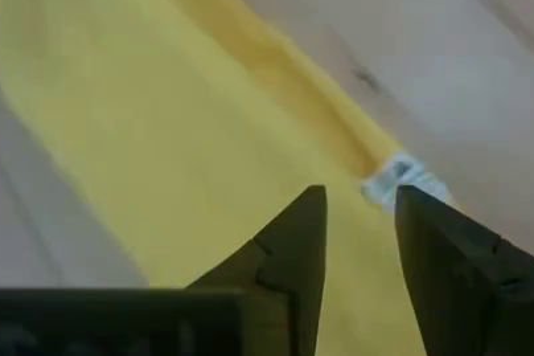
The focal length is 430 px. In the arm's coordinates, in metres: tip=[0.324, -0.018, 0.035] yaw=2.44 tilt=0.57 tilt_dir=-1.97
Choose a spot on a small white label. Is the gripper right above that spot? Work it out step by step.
Small white label: pixel (402, 171)
Where the gripper would land: (374, 201)
Offset right in the picture ≈ 0.010 m
Offset up in the picture ≈ 0.011 m
Picture right, in the arm's axes = (cos(yaw), sin(yaw)) = (cos(2.44), sin(2.44)) = (-0.764, 0.645)
Picture up, in the arm's axes = (-sin(yaw), cos(yaw)) = (-0.645, -0.764)
Move = offset right × picture right + offset up × picture up = 0.010 × (-0.764, 0.645) + 0.011 × (-0.645, -0.764) = (-0.015, -0.002) m
Target = tip + move = (0.324, -0.018) + (-0.015, -0.002) = (0.309, -0.020) m
Length of the move = √((-0.015)² + (-0.002)²) = 0.015 m
Lined up (within 0.02 m)? 0.015 < 0.02, so yes
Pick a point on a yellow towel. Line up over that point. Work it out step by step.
Yellow towel: pixel (190, 122)
Where the gripper would land: (374, 201)
Offset right in the picture ≈ -0.073 m
Offset up in the picture ≈ 0.032 m
Picture right, in the arm's axes = (cos(yaw), sin(yaw)) = (cos(2.44), sin(2.44)) = (-0.764, 0.645)
Picture up, in the arm's axes = (-sin(yaw), cos(yaw)) = (-0.645, -0.764)
Move = offset right × picture right + offset up × picture up = -0.073 × (-0.764, 0.645) + 0.032 × (-0.645, -0.764) = (0.035, -0.072) m
Target = tip + move = (0.324, -0.018) + (0.035, -0.072) = (0.359, -0.090) m
Length of the move = √(0.035² + (-0.072)²) = 0.080 m
Lined up before moving (within 0.02 m)? 0.080 ≥ 0.02, so no
